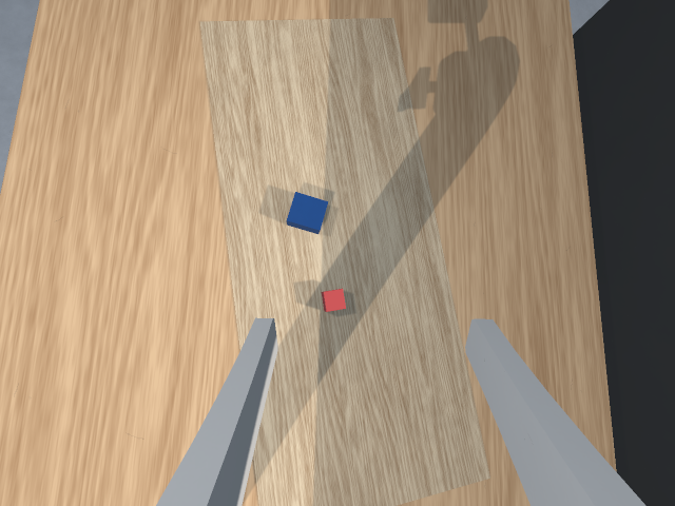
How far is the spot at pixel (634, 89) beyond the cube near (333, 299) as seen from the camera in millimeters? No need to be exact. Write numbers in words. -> one hundred forty-two millimetres
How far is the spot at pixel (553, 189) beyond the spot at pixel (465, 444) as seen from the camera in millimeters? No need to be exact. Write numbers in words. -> eighty-one millimetres
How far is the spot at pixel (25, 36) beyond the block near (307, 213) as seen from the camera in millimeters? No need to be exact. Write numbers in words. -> seven hundred thirty-two millimetres
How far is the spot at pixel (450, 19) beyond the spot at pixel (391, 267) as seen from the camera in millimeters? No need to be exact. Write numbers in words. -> eighty millimetres
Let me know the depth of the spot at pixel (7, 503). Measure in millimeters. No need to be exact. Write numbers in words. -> three hundred thirty-eight millimetres
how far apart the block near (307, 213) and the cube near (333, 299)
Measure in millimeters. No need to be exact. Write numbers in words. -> one hundred seventeen millimetres
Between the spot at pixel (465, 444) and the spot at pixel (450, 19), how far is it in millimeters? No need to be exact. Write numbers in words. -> six hundred fifty millimetres
